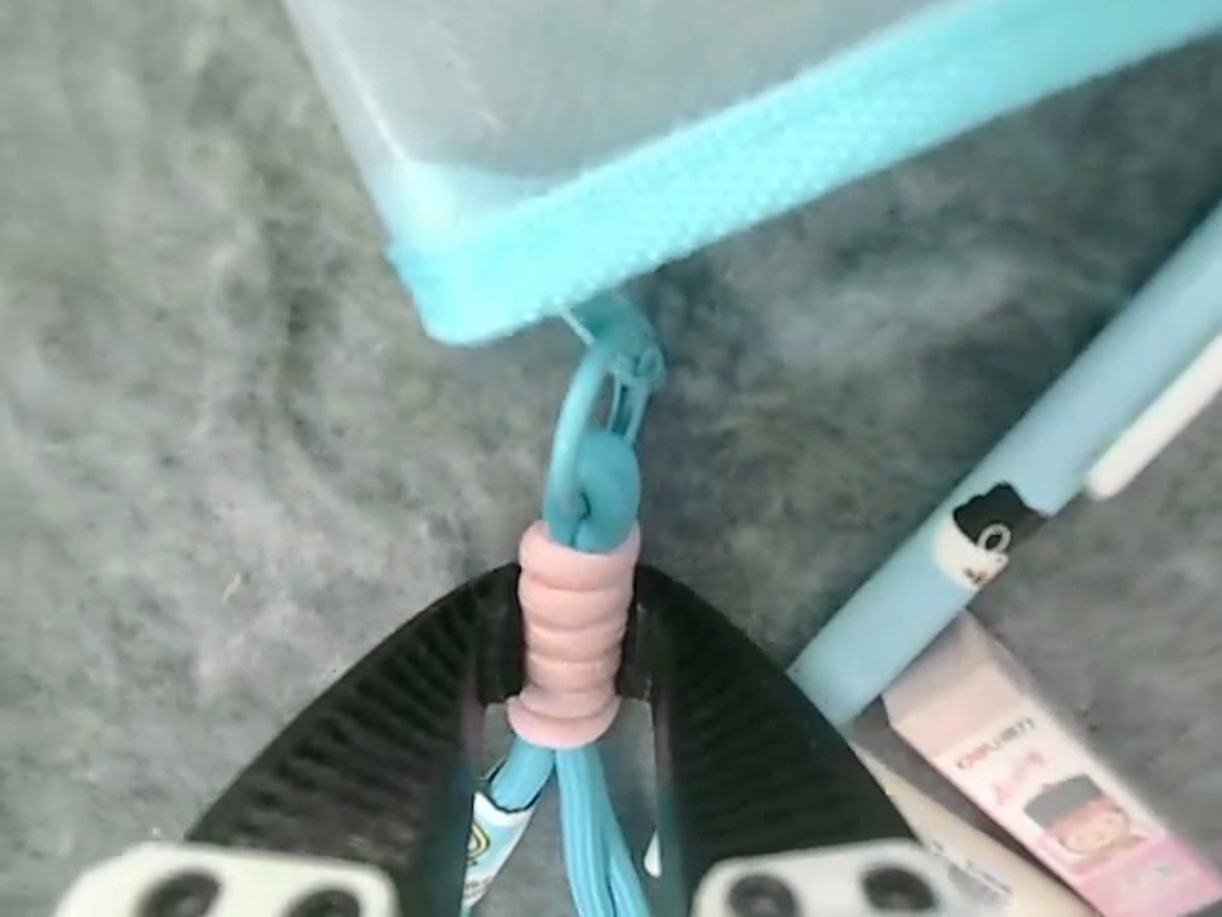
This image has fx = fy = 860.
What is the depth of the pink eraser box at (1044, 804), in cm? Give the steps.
True span ≈ 1.7 cm
Opposite edges: (1013, 836), (1097, 752)
Apparent span = √((1097 − 1013)² + (836 − 752)²) = 119 px
Distance = focal length × true span ÷ apparent span = 860 × 1.7 ÷ 119 = 12.3 cm
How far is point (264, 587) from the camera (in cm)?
12.0
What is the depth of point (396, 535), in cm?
11.6
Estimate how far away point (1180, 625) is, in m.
0.122
